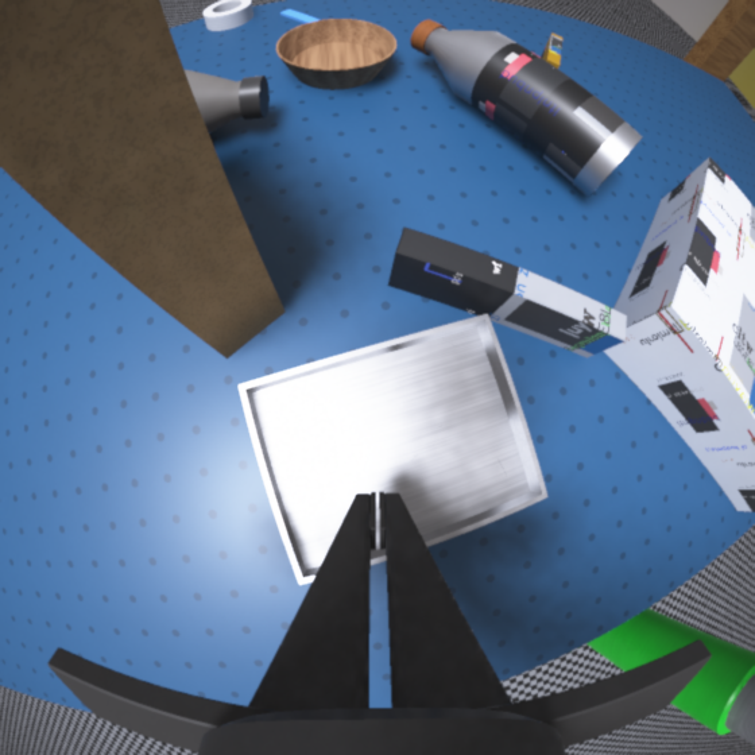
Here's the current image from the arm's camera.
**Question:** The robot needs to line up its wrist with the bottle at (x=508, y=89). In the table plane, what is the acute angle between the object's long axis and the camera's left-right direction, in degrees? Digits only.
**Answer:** 45

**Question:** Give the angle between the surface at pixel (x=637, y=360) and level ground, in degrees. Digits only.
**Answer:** 90

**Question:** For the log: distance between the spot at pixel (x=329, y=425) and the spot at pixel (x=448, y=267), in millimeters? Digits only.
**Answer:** 92

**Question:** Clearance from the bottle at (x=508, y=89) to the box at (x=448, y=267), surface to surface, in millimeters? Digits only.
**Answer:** 91

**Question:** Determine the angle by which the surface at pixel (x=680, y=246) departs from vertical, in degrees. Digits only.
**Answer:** 0

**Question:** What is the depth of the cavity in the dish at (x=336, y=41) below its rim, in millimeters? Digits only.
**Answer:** 21

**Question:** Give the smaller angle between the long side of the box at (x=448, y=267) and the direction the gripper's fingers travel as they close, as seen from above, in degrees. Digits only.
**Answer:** 18

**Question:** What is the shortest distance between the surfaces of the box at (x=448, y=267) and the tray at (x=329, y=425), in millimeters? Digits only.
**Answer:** 4

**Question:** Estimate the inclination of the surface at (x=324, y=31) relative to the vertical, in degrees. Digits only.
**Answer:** 23

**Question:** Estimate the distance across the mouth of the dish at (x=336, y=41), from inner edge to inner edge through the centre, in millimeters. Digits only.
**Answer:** 89

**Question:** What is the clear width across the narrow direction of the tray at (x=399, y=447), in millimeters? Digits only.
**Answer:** 92

